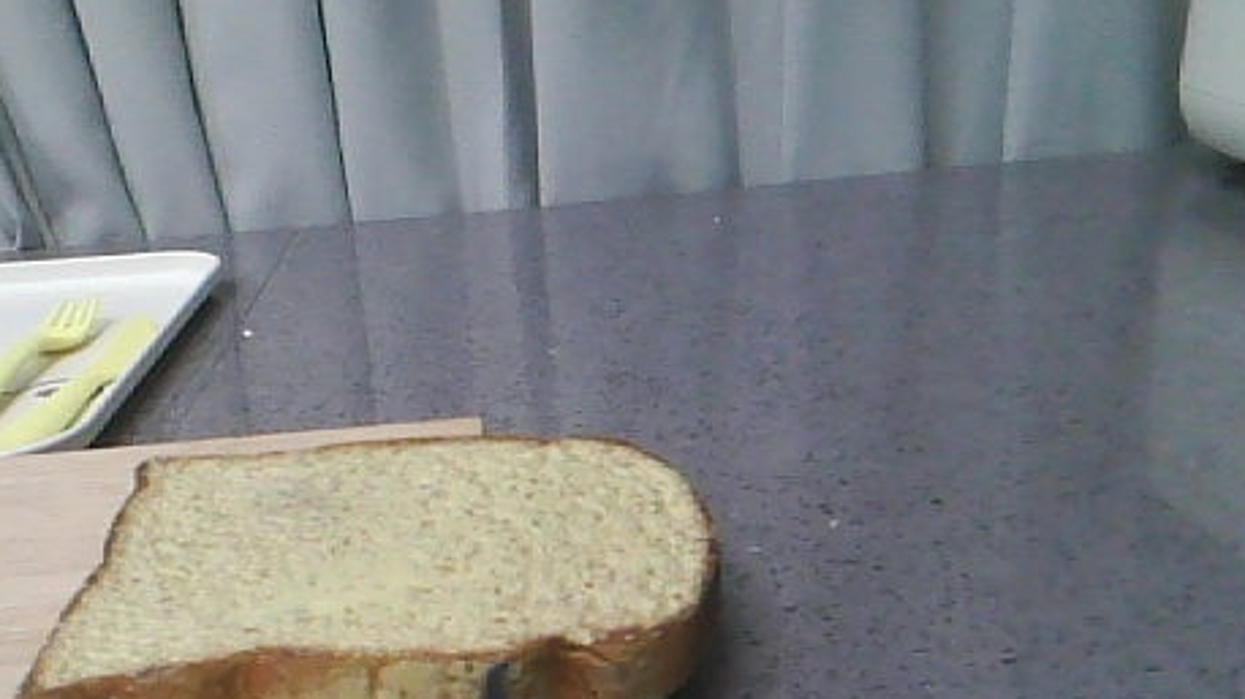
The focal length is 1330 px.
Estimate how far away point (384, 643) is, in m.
0.264
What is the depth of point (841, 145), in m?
0.745
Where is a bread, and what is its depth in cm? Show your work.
Position in the image: (332, 591)
Edges: (59, 620), (717, 560)
Apparent size = sqrt((717 - 59)^2 + (620 - 560)^2) = 661 px
Actual size: about 14.1 cm
Depth = focal length * actual size / apparent size = 1330 * 14.1 / 661 = 28.4 cm
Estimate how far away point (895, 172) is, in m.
0.750
